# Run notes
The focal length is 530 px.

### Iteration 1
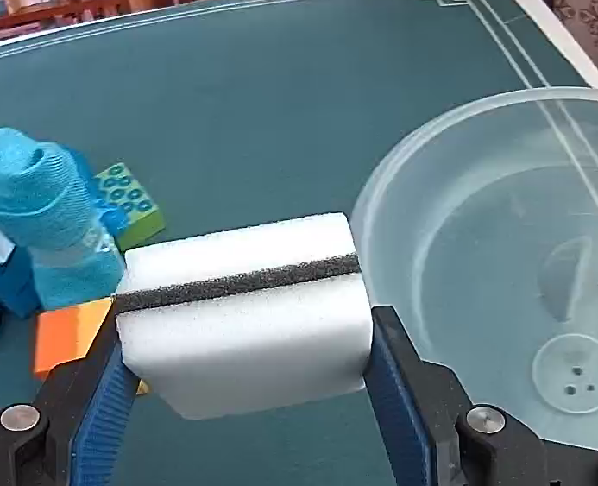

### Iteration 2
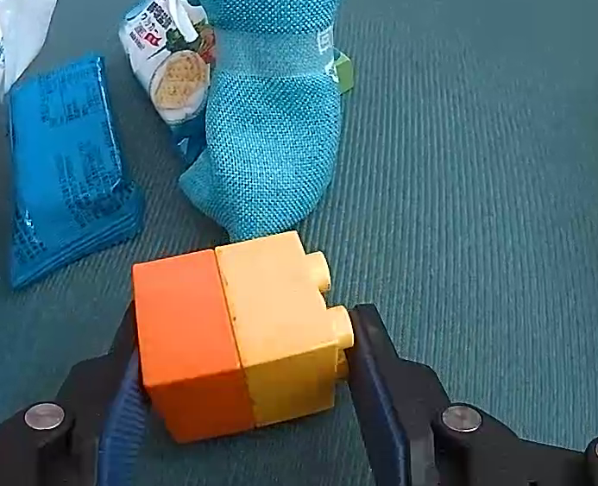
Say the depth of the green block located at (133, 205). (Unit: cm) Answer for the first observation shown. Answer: That's 27.8 centimeters.
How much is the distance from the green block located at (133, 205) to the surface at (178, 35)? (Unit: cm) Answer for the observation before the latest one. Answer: About 26.1 centimeters.
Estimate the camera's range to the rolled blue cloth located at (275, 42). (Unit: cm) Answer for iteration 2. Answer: 13.2 centimeters from the camera.
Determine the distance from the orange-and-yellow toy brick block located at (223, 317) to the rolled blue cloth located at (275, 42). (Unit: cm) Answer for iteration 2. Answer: Around 7.3 centimeters.
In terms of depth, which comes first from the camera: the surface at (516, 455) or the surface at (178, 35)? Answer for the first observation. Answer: Going with the surface at (516, 455).
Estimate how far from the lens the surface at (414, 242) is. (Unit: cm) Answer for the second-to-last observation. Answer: Estimated at 23.7 centimeters.
